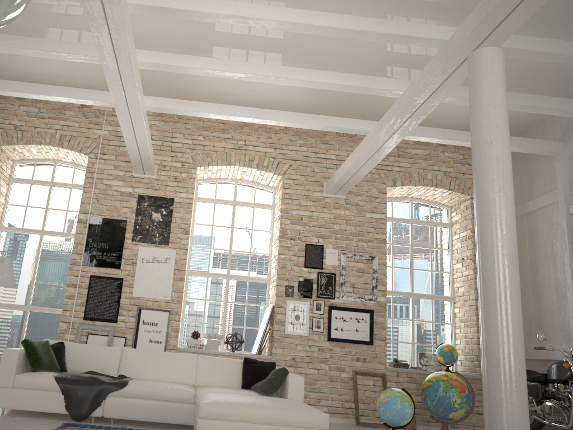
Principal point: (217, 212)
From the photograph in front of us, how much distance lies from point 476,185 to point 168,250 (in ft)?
17.0

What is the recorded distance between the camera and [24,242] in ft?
27.7

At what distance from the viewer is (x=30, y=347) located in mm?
5550

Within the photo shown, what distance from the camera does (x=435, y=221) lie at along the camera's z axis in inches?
352

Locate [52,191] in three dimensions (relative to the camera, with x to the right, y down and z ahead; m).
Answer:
(-2.87, -0.36, 8.69)

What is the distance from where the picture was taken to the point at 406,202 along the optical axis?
9.03 metres

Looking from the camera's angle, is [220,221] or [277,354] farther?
[220,221]

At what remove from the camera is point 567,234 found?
22.5 feet

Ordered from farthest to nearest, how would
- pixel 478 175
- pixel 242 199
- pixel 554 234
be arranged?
pixel 242 199
pixel 554 234
pixel 478 175

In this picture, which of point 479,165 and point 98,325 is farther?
point 98,325

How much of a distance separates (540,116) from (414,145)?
186 centimetres

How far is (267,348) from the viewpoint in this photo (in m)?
8.09

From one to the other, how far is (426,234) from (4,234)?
24.1ft

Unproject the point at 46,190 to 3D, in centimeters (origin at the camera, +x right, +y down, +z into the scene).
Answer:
(-299, -38, 870)

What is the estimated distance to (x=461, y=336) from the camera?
8.23 meters

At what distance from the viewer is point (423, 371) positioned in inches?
298

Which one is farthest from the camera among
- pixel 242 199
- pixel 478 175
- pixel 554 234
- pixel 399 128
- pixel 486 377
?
pixel 242 199

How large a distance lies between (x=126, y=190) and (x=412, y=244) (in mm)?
5048

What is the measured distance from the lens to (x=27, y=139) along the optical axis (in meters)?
8.18

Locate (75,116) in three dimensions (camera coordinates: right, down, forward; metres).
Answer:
(-2.37, -1.61, 8.34)

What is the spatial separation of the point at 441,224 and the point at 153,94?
5529 millimetres

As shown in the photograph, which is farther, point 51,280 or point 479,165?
point 51,280

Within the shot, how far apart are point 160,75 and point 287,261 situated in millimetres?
3483
